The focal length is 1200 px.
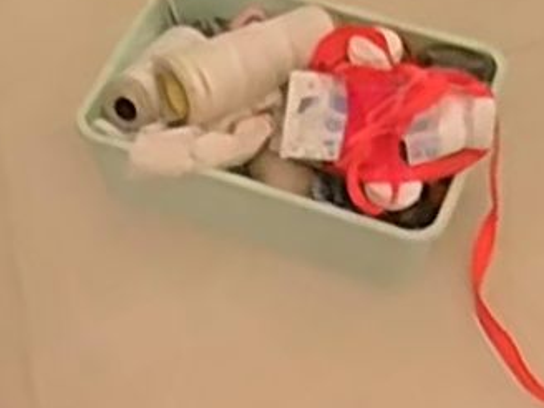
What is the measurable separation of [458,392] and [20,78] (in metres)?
0.499

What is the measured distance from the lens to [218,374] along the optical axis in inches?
36.72

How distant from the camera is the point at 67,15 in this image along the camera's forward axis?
114.7cm

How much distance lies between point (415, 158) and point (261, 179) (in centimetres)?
12.7

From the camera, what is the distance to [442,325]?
3.074 ft

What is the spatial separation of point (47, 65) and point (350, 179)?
355 millimetres

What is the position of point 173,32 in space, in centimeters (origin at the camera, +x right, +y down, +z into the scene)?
(-8.6, -14.9, 105.6)

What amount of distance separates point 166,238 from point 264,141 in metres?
0.116

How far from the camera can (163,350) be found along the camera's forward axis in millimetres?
952

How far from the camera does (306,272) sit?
0.968 m

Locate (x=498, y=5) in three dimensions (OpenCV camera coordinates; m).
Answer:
(0.220, -0.192, 1.199)

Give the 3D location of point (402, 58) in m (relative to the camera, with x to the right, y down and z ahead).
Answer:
(0.104, -0.116, 0.984)

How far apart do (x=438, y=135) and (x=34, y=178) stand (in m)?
0.363

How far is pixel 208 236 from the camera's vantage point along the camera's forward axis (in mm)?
996

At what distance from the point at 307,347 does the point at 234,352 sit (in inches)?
2.28

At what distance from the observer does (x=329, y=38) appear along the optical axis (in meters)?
1.005

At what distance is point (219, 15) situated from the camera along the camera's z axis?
3.512 ft

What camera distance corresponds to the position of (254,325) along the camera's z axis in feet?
3.115
